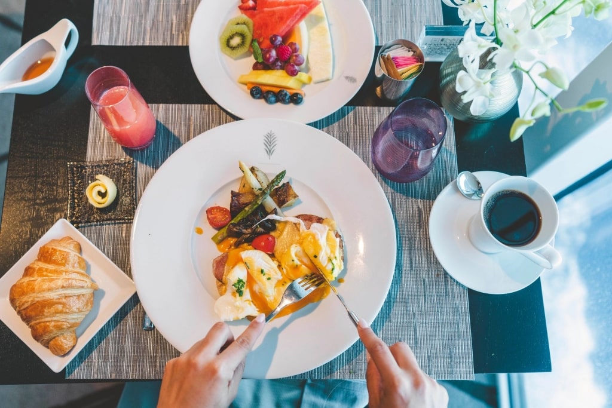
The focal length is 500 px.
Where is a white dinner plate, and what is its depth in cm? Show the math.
Location: (193, 252)
Edges: (132, 230), (395, 249)
Apparent span = sqrt((395 - 132)**2 + (249 - 230)**2) = 264 px
Actual span ~ 29.8 cm
Distance from the camera = focal length * actual span / apparent span = 500 * 29.8 / 264 = 56.4 cm
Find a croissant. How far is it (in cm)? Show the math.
Location: (55, 294)
Edges: (49, 349), (62, 238)
Apparent span = sqrt((62 - 49)**2 + (349 - 238)**2) = 112 px
Actual span ~ 11.9 cm
Distance from the camera = focal length * actual span / apparent span = 500 * 11.9 / 112 = 53.1 cm
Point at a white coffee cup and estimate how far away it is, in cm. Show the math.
Location: (517, 222)
Edges: (482, 199), (560, 255)
Apparent span = sqrt((560 - 482)**2 + (255 - 199)**2) = 96 px
Actual span ~ 10.3 cm
Distance from the camera = focal length * actual span / apparent span = 500 * 10.3 / 96 = 53.6 cm
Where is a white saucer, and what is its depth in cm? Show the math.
Location: (465, 253)
Edges: (437, 197), (510, 292)
Apparent span = sqrt((510 - 437)**2 + (292 - 197)**2) = 120 px
Actual span ~ 13.8 cm
Distance from the camera = focal length * actual span / apparent span = 500 * 13.8 / 120 = 57.5 cm
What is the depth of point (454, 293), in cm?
59.1
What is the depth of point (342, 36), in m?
0.634
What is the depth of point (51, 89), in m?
0.624
